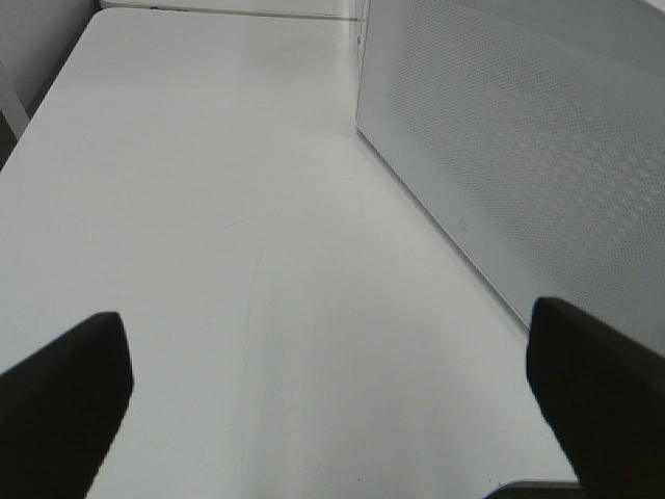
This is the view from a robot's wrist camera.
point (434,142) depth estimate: 43.3 centimetres
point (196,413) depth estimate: 35.1 centimetres
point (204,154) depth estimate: 51.8 centimetres
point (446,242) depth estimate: 45.8 centimetres
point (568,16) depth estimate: 28.5 centimetres
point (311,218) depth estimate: 46.8 centimetres
